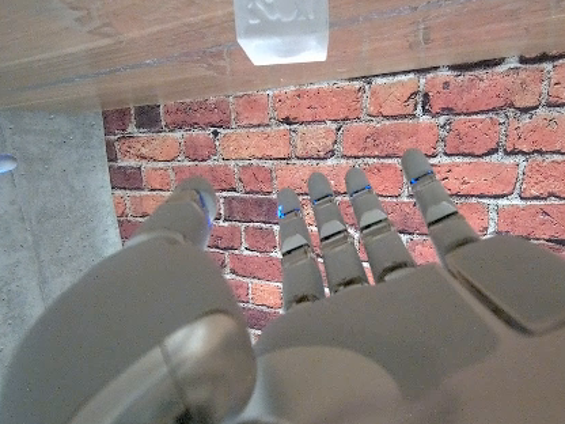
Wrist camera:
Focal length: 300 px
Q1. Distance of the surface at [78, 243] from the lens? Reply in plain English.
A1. The camera is 90.2 centimetres from the surface at [78, 243].

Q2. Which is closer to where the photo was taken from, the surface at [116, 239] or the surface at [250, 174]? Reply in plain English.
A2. Should be the surface at [250, 174].

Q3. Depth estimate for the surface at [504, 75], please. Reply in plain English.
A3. Estimated at 46.0 centimetres.

